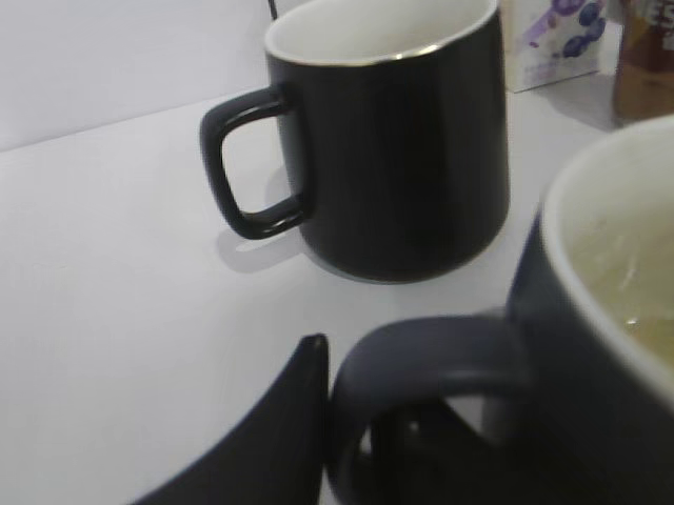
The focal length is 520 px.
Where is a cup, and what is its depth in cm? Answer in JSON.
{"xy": [384, 95], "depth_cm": 15.4}
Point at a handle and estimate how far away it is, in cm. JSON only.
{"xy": [260, 104], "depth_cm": 17.2}
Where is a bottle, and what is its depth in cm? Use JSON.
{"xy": [645, 78], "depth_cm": 23.0}
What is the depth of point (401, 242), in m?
0.18
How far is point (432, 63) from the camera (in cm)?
15.1
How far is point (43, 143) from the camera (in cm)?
36.0
